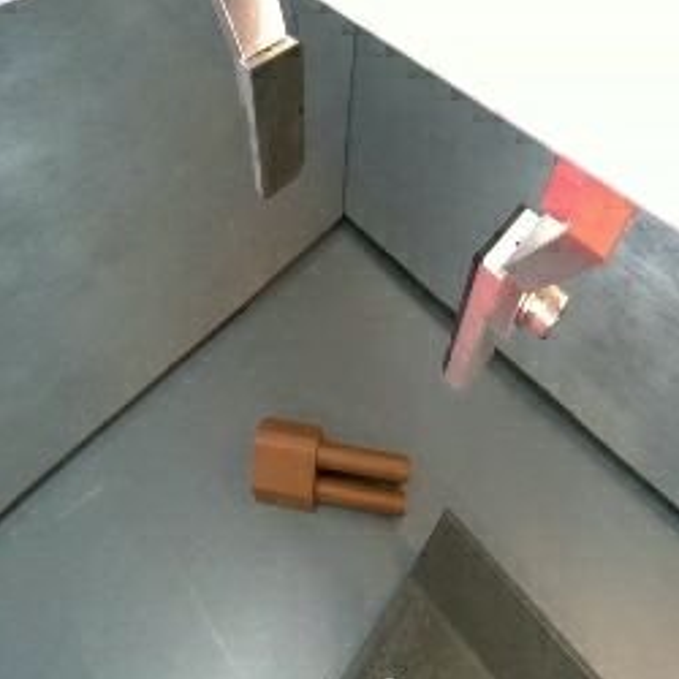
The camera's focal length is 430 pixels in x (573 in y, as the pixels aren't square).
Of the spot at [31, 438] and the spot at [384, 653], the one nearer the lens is the spot at [384, 653].
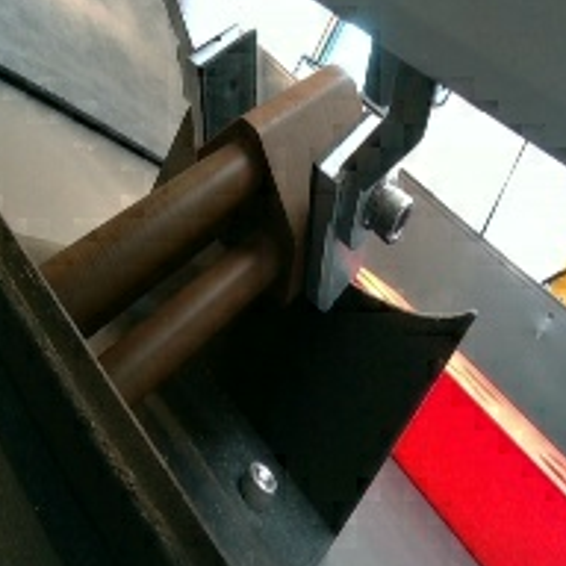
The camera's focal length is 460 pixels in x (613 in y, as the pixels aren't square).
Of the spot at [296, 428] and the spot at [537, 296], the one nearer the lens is the spot at [296, 428].
